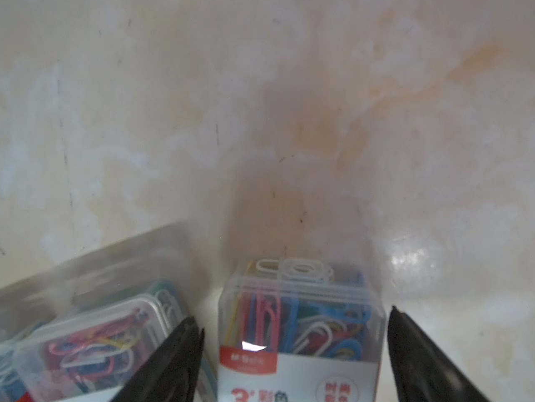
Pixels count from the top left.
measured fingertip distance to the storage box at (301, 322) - 0.6 inches
